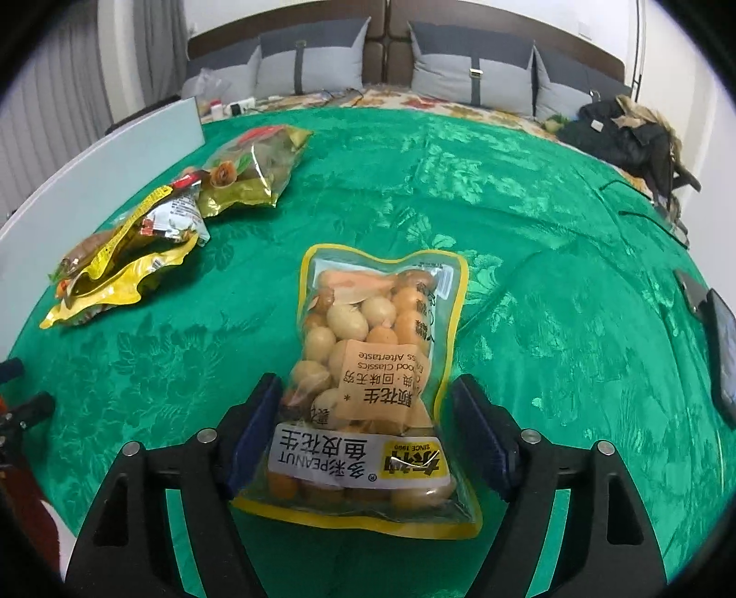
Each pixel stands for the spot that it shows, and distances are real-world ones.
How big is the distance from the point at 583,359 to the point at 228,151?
0.296 meters

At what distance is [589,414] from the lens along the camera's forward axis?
0.337 feet

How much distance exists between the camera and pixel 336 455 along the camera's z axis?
0.266 ft

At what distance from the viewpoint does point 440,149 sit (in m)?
0.308

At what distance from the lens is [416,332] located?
0.112 m

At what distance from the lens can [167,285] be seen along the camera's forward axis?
166 mm

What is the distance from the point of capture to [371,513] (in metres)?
0.072

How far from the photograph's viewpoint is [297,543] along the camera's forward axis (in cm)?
7.8

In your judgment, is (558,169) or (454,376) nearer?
(454,376)

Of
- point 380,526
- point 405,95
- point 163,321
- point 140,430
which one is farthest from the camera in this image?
point 405,95

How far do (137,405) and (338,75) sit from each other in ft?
4.452

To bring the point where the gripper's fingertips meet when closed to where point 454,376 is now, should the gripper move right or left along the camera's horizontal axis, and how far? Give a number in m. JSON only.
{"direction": "right", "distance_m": 0.041}

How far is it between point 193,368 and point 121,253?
0.121 m

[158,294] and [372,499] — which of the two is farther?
[158,294]

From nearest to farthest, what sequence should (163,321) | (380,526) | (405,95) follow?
1. (380,526)
2. (163,321)
3. (405,95)

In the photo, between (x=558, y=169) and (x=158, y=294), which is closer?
(x=158, y=294)

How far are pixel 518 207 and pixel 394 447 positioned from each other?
0.234 m

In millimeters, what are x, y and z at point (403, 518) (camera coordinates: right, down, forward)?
(12, 67, 70)

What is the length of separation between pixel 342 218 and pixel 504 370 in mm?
152

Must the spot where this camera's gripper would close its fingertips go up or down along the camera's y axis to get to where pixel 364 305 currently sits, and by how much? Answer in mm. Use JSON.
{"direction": "up", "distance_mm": 36}

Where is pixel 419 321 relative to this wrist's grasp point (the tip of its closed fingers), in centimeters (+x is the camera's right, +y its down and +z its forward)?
(2.2, -3.0, -1.3)

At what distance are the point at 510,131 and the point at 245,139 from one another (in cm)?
47.7

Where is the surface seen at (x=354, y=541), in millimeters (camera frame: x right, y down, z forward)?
(-3, 88, 79)

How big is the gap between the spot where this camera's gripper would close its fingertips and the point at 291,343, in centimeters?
4.1

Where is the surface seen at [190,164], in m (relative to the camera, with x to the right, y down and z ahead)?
(-0.262, -0.212, 0.333)

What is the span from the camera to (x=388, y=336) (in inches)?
4.30

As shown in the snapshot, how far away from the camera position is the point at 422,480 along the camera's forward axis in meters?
0.074
